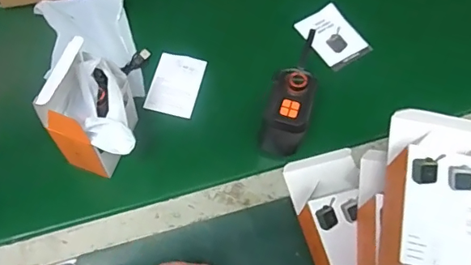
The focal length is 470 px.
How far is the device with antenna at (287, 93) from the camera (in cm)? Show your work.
Endpoints: (312, 28), (280, 157)
Actual size ≈ 17.5 cm
Size in the image = √((312 − 280)² + (157 − 28)²) = 133 px
Depth = focal length × actual size / size in the image = 470 × 17.5 / 133 = 61.8 cm
